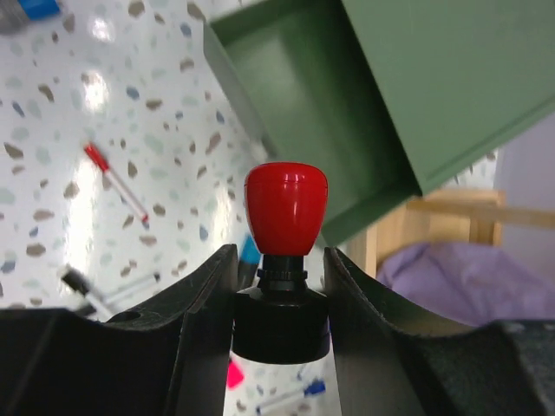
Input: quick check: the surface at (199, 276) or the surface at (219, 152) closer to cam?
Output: The surface at (199, 276).
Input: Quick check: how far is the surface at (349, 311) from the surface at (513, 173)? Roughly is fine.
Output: ~63 cm.
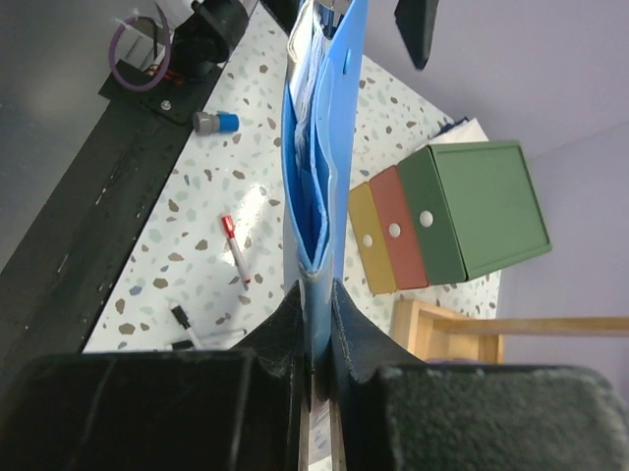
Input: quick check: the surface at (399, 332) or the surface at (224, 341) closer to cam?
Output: The surface at (224, 341).
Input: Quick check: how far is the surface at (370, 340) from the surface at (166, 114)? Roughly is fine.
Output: ~57 cm.
